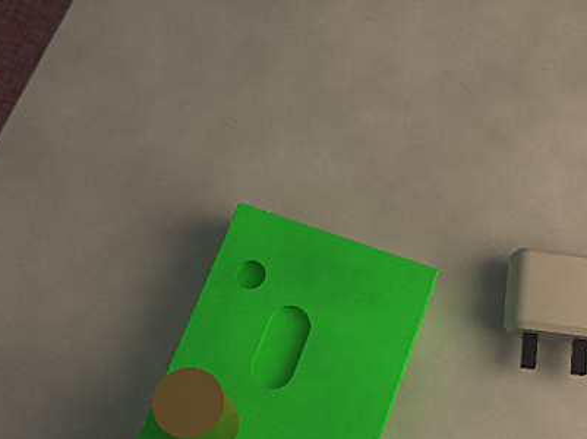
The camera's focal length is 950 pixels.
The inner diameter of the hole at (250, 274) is 1.3 centimeters.
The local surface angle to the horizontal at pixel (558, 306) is 0°.
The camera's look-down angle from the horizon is 68°.
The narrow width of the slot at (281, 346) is 1.8 centimeters.
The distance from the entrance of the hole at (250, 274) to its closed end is 0.5 centimeters.
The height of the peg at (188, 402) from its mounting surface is 4.9 centimeters.
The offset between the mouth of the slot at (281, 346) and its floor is 0.4 centimeters.
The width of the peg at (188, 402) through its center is 2.6 centimeters.
